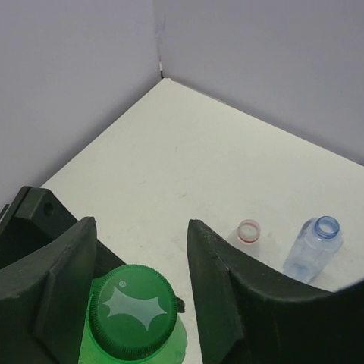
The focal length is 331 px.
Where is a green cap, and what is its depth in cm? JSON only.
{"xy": [136, 308], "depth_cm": 10.9}
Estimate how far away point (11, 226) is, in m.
0.18
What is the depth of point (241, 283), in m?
0.07
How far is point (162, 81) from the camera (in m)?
0.93
